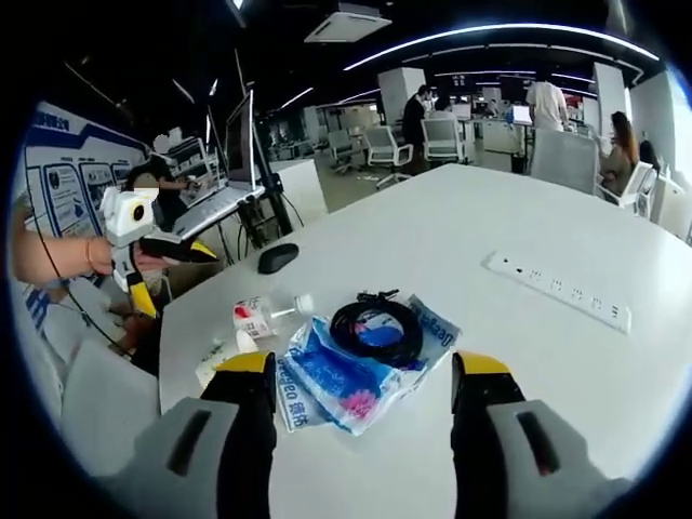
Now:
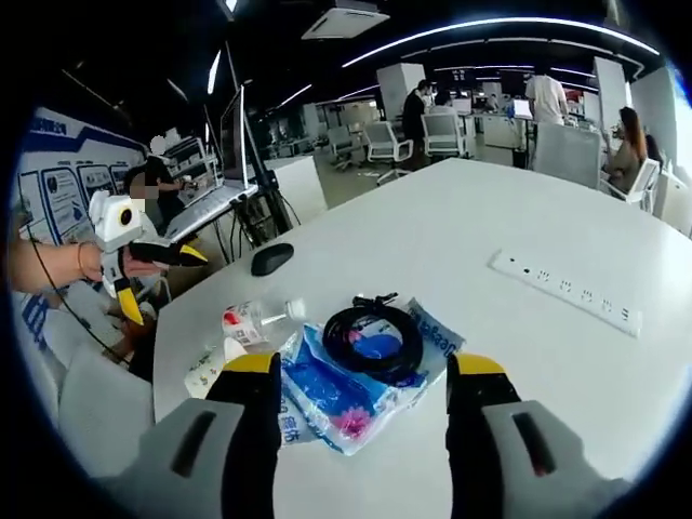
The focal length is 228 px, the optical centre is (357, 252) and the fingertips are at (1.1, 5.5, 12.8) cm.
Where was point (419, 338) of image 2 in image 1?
[419, 330]
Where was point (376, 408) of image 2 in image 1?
[382, 388]
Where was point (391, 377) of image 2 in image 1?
[395, 363]
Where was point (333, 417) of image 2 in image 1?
[341, 400]
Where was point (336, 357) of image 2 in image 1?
[344, 345]
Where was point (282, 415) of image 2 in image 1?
[290, 402]
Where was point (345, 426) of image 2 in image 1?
[352, 408]
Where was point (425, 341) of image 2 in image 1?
[425, 332]
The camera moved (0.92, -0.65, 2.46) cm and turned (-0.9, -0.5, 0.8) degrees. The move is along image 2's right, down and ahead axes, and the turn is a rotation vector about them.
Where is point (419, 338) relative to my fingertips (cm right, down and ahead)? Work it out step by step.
Match in image 1: (419, 330)
Lens distortion: too large to triangulate
Estimated depth ≈ 22.8 cm
Right of the camera ≈ 6.6 cm
Down from the camera ≈ 9.4 cm
From the fingertips = (right, down, depth) - fingertips = (6.6, 9.4, 22.8) - (1.1, 5.5, 12.8) = (5.5, 3.9, 10.0) cm
Between the fingers? no
